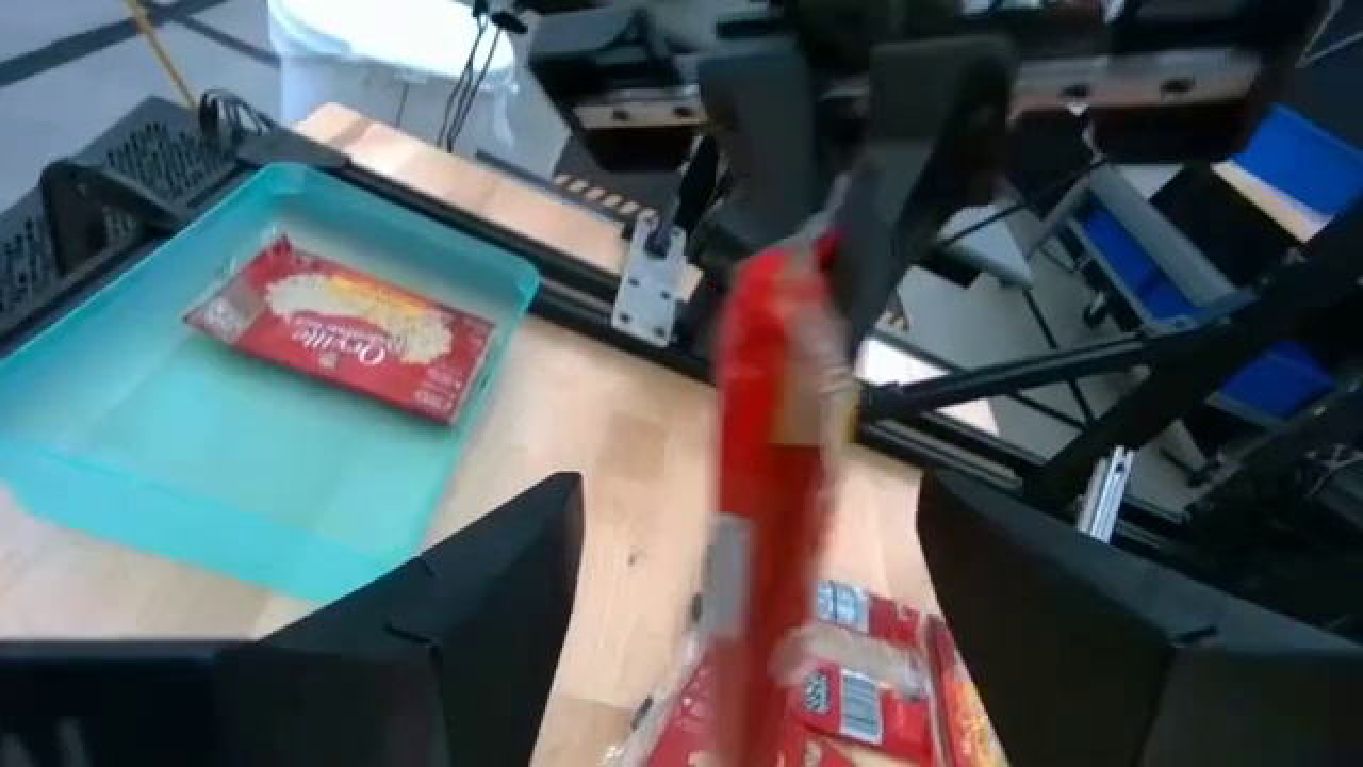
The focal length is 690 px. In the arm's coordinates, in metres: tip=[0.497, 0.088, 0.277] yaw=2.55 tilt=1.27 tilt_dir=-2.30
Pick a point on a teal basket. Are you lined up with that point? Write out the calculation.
Teal basket: pixel (128, 480)
Going straight down, the gripper lands at: (751, 510)
Error right in the image ≈ -0.197 m
Error up in the image ≈ 0.161 m
Image right, in the arm's axes = (cos(yaw), sin(yaw)) = (cos(2.55), sin(2.55)) = (-0.830, 0.558)
Image up, in the arm's axes = (-sin(yaw), cos(yaw)) = (-0.558, -0.830)
Move = error right × image right + error up × image up = -0.197 × (-0.830, 0.558) + 0.161 × (-0.558, -0.830) = (0.074, -0.244) m
New position = tip + move = (0.497, 0.088) + (0.074, -0.244) = (0.571, -0.156) m
Distance to move = √(0.074² + (-0.244)²) = 0.255 m
Lined up (within 0.02 m)? 0.255 ≥ 0.02, so no
